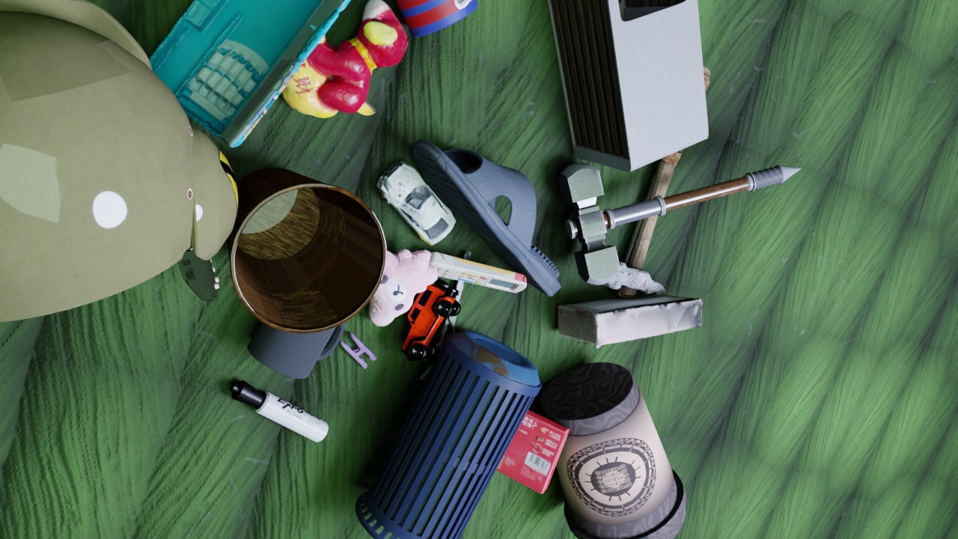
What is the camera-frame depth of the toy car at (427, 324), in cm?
81.4
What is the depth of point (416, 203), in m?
0.76
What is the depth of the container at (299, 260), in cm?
65.0
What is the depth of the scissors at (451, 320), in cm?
84.6
